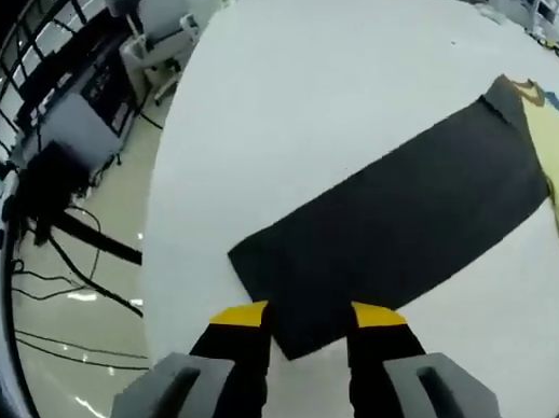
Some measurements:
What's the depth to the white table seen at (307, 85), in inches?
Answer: 9.1 in
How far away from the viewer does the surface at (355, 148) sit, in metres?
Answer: 0.184 m
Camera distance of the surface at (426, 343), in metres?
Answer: 0.111 m
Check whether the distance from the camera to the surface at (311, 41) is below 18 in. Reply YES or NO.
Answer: YES
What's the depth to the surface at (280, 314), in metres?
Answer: 0.142 m
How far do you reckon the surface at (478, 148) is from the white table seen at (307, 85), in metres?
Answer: 0.199 m
